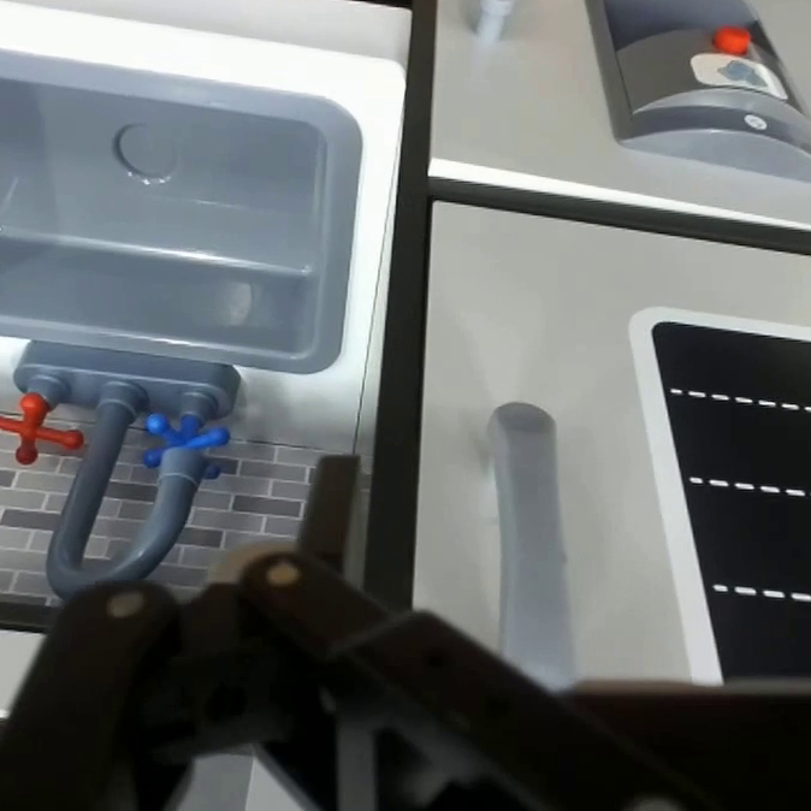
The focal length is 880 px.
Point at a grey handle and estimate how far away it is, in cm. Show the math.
Position in the image: (534, 590)
Edges: (501, 548), (562, 543)
Size in the image = sqrt((562 - 501)**2 + (548 - 543)**2) = 61 px
Physical size ~ 1.5 cm
Depth = focal length * physical size / size in the image = 880 * 1.5 / 61 = 21.6 cm
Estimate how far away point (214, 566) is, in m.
0.540
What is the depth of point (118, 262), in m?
0.563
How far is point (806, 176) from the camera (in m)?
0.403
